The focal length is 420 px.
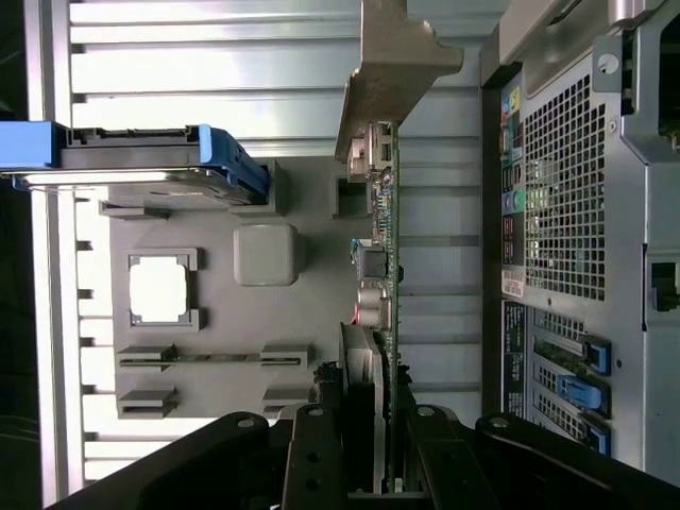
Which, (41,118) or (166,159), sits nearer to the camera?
(166,159)

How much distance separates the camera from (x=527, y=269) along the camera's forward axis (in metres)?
0.278

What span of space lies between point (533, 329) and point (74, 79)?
415 millimetres

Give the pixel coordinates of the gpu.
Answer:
(385,223)

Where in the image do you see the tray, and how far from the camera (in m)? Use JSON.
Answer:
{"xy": [218, 319], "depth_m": 0.335}

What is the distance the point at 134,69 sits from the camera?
0.338 metres

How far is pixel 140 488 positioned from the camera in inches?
3.03

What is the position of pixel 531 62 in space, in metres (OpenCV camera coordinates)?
(0.126, -0.130, 0.271)

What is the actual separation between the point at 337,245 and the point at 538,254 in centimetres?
14.5

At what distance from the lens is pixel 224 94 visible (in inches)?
13.26

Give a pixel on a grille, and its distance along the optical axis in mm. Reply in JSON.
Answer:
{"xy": [574, 191], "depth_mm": 219}

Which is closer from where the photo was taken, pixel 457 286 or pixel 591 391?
pixel 591 391

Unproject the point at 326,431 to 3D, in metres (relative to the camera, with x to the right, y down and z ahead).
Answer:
(-0.003, 0.040, 0.098)

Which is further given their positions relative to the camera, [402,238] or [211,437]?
[402,238]

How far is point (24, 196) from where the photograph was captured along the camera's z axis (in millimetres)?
1194

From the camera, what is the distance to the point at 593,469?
0.083 meters

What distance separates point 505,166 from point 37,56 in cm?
38.3

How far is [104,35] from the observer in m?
0.338

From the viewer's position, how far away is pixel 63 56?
337 millimetres

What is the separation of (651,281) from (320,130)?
247mm
